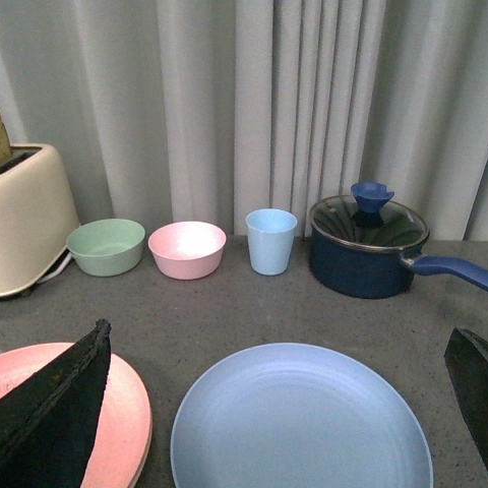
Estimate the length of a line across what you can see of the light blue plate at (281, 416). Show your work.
Physical size ≈ 21.7 cm
Opposite edges: (177, 415), (413, 415)
Size in the image = 413 − 177 = 236 px
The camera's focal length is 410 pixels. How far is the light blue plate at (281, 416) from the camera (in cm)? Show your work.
Distance from the camera = focal length × physical size ÷ size in the image = 410 × 21.7 ÷ 236 = 37.7 cm
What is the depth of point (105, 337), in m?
0.096
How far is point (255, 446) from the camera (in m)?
0.368
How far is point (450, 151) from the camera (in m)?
0.651
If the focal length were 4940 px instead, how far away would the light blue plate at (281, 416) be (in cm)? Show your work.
Distance from the camera = focal length × physical size ÷ size in the image = 4940 × 21.7 ÷ 236 = 454.2 cm
